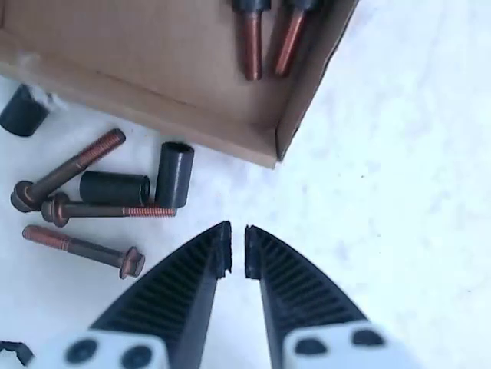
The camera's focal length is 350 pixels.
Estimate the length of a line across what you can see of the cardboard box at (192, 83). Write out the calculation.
Actual size ≈ 11.4 cm
Edges: (28, 83), (319, 83)
Apparent size = 319 - 28 = 291 px
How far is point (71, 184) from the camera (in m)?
0.196
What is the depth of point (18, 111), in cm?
17.1
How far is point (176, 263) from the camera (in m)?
0.106
